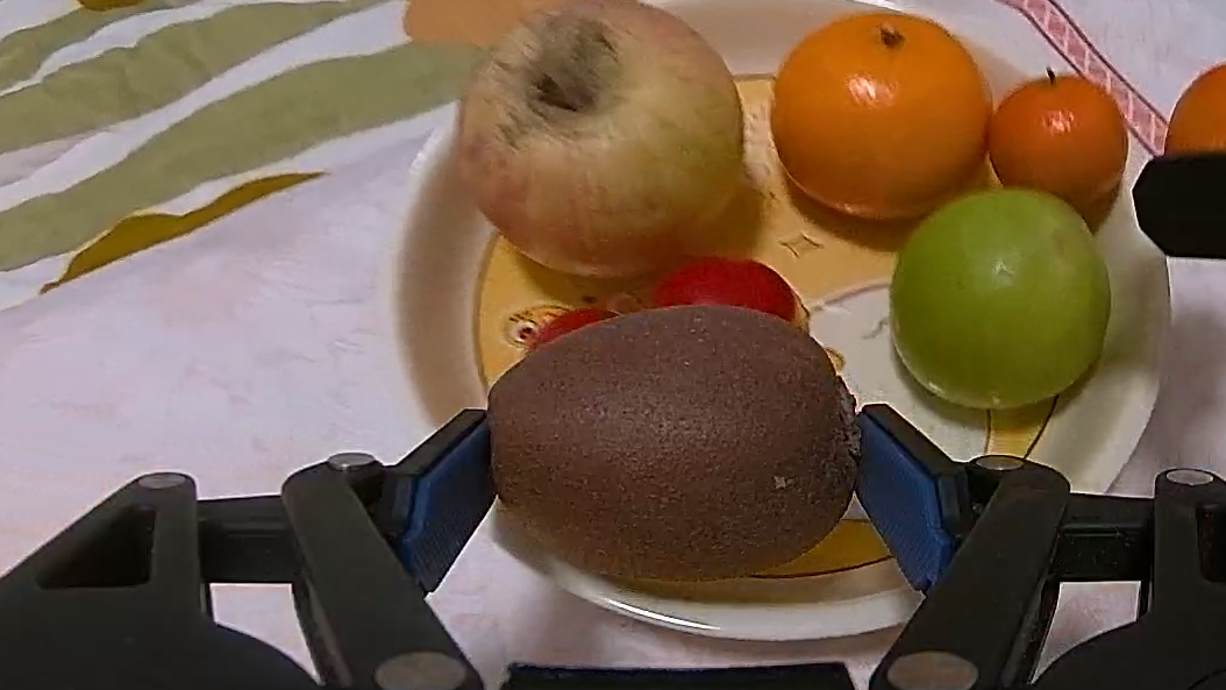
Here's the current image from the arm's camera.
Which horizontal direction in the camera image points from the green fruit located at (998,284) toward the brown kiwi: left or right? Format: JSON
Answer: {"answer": "left"}
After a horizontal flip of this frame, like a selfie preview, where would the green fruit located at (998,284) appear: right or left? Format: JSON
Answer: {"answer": "left"}
